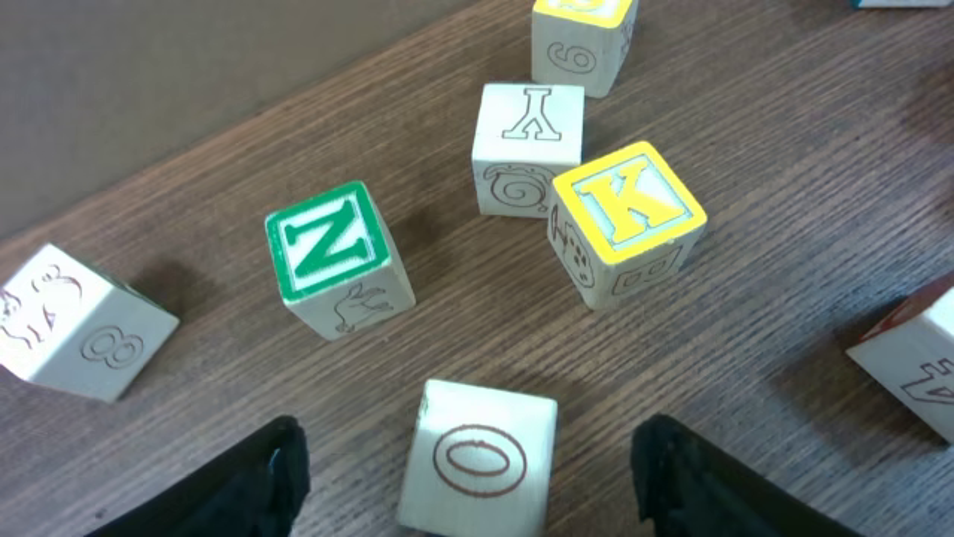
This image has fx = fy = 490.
- If a horizontal line swept up the image from its bottom edge, which would it touch first, the yellow-topped cube @ (628,215) or the white cube @ (84,330)?
= the white cube
- Would someone who claims the yellow-topped cube @ (628,215) lies right of the image centre be mistaken?
= no
- If we cropped this photo down to only its right half, would the white cube @ (84,330) still be in it?
= no
